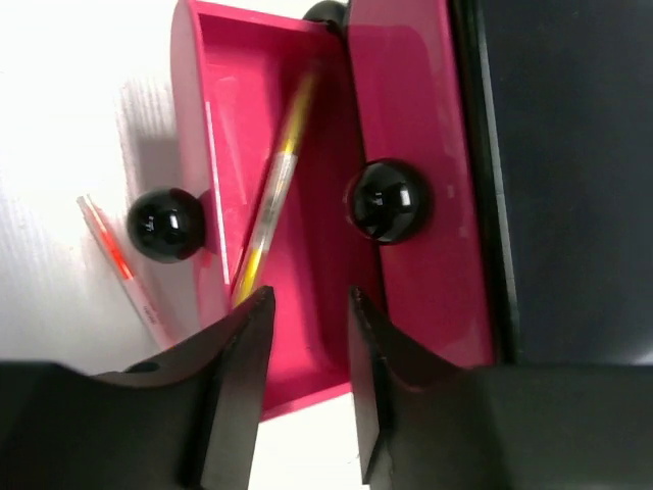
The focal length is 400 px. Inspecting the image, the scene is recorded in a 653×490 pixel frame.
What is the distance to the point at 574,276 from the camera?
142 millimetres

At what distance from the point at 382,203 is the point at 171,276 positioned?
0.164 meters

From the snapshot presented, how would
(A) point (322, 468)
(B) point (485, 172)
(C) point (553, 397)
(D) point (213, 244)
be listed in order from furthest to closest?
(A) point (322, 468)
(D) point (213, 244)
(B) point (485, 172)
(C) point (553, 397)

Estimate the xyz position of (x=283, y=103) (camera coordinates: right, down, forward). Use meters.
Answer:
(-0.021, -0.072, 0.196)

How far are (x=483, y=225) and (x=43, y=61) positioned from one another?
242 millimetres

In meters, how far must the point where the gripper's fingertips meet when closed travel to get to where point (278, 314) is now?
0.057

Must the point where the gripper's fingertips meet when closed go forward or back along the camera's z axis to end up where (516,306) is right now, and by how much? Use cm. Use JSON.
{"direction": "back", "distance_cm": 2.3}

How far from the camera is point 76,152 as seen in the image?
8.76 inches

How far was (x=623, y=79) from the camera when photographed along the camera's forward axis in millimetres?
160

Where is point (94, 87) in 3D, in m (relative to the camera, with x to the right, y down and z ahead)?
(-0.134, -0.094, 0.227)

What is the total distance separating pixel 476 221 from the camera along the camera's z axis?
0.128 metres

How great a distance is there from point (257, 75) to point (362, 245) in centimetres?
9.6

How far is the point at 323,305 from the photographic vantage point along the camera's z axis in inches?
8.34

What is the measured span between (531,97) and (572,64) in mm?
30

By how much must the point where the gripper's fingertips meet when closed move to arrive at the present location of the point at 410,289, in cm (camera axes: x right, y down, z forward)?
(3.9, -0.2, 0.8)

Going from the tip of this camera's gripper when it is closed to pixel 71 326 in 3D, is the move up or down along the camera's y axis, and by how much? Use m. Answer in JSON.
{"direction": "down", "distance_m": 0.025}

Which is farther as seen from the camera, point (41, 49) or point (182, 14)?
point (41, 49)

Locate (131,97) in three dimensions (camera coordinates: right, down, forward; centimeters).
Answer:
(-11.7, -9.2, 23.7)

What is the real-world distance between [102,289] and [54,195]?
2.26 inches

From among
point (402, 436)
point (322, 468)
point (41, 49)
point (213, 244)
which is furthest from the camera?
point (322, 468)

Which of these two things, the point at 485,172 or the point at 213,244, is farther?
the point at 213,244

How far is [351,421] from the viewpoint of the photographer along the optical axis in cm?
31.4

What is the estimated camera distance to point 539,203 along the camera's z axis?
13.2 cm

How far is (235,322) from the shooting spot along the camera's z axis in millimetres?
105

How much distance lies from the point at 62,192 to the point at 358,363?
198 millimetres

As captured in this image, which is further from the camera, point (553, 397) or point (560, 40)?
point (560, 40)

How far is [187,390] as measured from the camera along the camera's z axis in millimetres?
60
